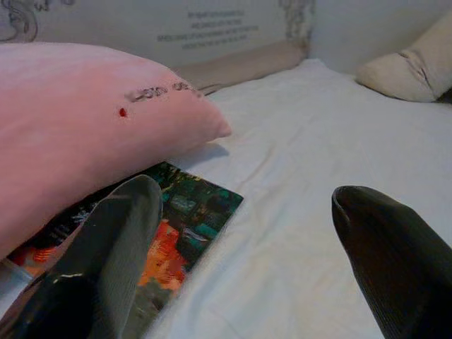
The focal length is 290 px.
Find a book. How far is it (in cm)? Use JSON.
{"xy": [198, 207], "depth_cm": 33.8}
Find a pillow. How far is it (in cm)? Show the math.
Location: (414, 74)
Endpoints: (406, 49), (436, 98)
Apparent size = sqrt((436 - 406)^2 + (98 - 49)^2) = 57 px
True size: about 17.7 cm
Distance = focal length * true size / apparent size = 290 * 17.7 / 57 = 90.1 cm
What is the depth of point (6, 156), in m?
0.222
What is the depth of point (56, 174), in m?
0.240
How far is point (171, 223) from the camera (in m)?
0.310
